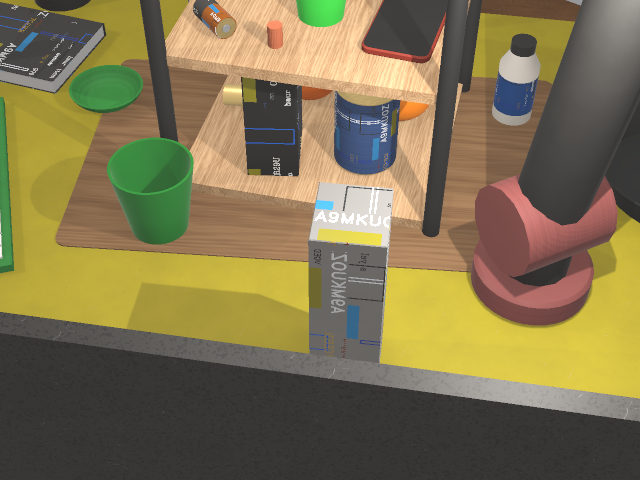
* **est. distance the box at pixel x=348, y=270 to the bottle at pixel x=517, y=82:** 0.474 metres.
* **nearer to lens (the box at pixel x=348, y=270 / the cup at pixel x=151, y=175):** The box.
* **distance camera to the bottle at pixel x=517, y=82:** 1.181 metres.
